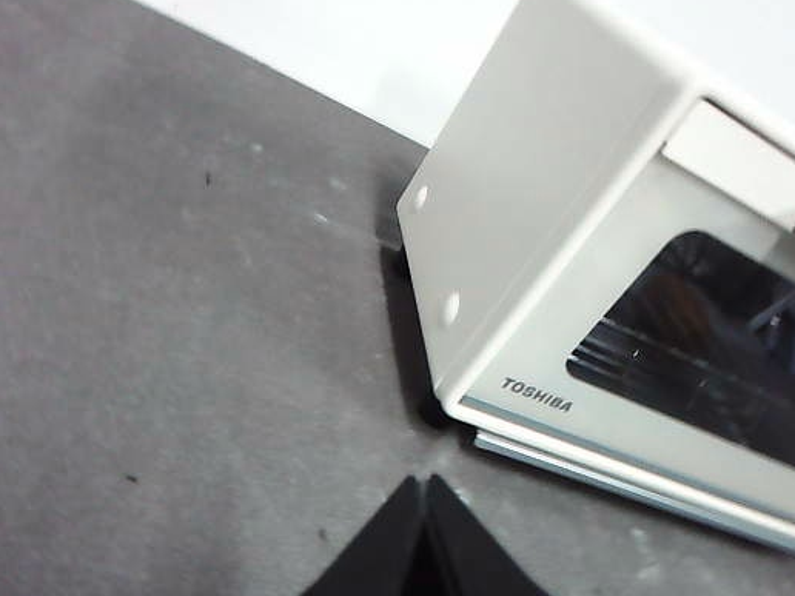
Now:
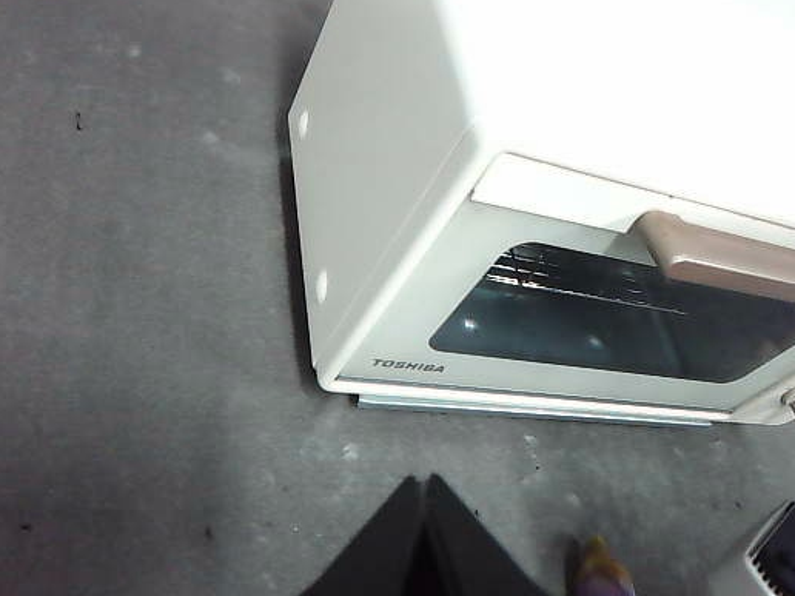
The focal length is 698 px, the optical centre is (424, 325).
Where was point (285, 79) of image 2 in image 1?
[382, 197]
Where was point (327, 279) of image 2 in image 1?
[459, 298]
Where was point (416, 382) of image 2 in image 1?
[538, 423]
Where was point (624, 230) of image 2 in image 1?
[791, 226]
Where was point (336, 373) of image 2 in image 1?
[464, 391]
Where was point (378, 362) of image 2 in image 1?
[508, 383]
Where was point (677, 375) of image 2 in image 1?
out of view
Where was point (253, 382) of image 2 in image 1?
[363, 409]
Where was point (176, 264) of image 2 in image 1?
[290, 297]
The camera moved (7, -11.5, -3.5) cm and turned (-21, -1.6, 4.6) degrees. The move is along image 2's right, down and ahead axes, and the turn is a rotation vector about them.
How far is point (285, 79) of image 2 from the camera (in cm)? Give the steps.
Match in image 1: (382, 197)
Lens distortion: small
Corrected for the turn = (382, 197) rotated by (21, 1.6, -4.6) degrees = (374, -96)
Parallax in y = -96 - 79 = -175 px
Pixels from centre = -96 - 325 = -421 px
Depth = (focal length * move down - pixels from centre * move ahead) / parallax = (698 * (-11.5) - (-421) * (-3.5)) / (-175) = (-8027 - 1473.5) / (-175) = -9500.5 / (-175) = 54.3 cm
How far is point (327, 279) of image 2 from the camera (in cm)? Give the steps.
Match in image 1: (459, 298)
Lens distortion: small
Corrected for the turn = (459, 298) rotated by (21, 1.6, -4.6) degrees = (469, 22)
Parallax in y = 22 - 279 = -257 px
Pixels from centre = 22 - 325 = -303 px
Depth = (focal length * move down - pixels from centre * move ahead) / parallax = (698 * (-11.5) - (-303) * (-3.5)) / (-257) = (-8027 - 1060.5) / (-257) = -9087.5 / (-257) = 35.4 cm
